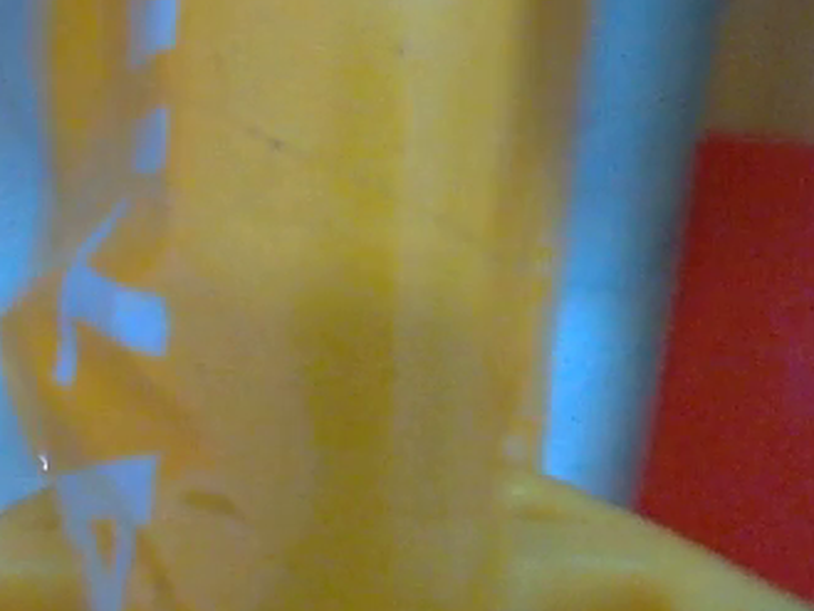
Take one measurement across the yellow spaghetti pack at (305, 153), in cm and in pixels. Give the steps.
Real span ≈ 5.6 cm
Endpoints: (50, 131), (560, 175)
Span in pixels = √((560 - 50)² + (175 - 131)²) = 512 px
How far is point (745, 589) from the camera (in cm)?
6.6
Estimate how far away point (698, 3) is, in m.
0.109
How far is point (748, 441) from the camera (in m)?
0.095
